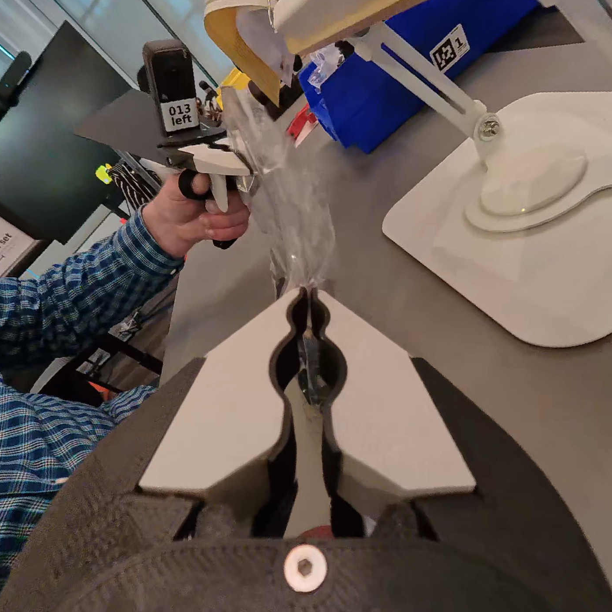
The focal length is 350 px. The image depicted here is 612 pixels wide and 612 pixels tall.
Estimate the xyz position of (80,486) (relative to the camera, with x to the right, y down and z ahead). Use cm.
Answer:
(-4.1, 3.3, 6.2)

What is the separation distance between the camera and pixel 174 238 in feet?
1.483

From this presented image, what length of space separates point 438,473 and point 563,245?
19.6 cm

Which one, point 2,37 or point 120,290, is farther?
point 2,37

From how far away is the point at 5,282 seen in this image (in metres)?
0.475

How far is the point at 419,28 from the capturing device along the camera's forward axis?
15.68 inches

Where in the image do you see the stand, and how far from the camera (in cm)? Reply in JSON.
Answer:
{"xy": [550, 231], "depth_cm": 21.4}

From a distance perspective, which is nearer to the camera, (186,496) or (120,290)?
(186,496)

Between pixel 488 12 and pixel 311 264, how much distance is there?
0.440 meters

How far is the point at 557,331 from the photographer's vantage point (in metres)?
0.175

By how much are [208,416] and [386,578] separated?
4.6 centimetres

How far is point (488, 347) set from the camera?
0.648 feet

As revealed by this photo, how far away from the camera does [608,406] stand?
0.477 feet

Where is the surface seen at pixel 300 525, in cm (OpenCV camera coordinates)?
(-0.3, 13.4, 20.5)

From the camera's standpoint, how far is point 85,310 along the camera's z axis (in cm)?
49.3

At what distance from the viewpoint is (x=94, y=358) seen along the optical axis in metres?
3.334
